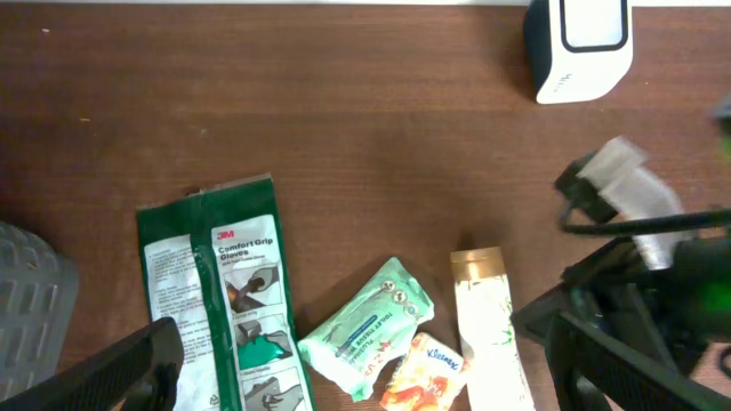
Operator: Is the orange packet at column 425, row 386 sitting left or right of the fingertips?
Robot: right
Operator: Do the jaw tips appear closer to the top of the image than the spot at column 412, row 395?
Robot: yes
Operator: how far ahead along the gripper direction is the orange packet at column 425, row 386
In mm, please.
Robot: 150 mm
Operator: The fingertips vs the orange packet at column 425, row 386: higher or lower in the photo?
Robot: higher
